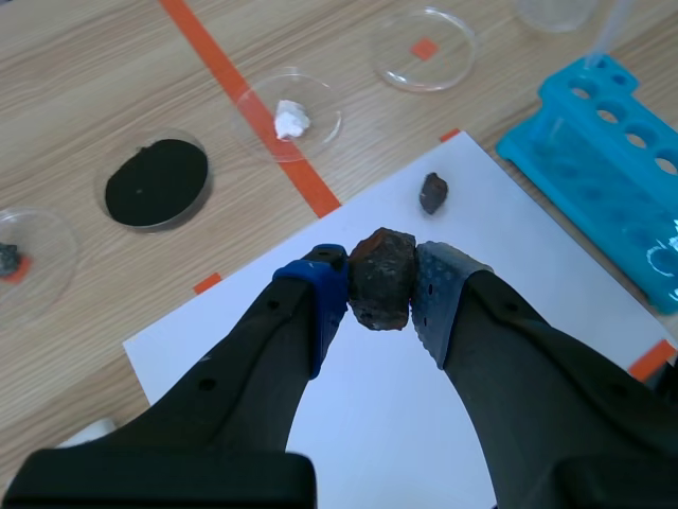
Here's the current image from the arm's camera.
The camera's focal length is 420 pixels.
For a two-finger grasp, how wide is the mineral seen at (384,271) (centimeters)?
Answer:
about 2.2 centimeters
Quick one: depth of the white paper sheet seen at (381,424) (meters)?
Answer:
about 0.255 meters
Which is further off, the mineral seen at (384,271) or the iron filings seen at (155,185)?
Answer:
the iron filings
